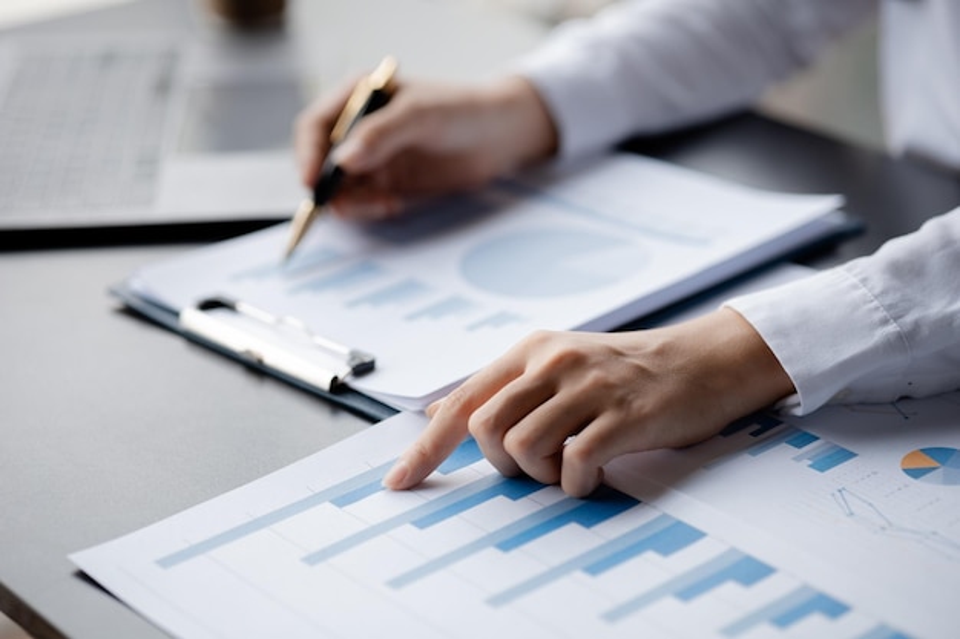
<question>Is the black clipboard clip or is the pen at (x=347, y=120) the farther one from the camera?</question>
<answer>the pen</answer>
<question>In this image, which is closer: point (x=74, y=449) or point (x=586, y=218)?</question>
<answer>point (x=74, y=449)</answer>
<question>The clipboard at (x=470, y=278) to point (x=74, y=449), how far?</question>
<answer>0.208 m</answer>
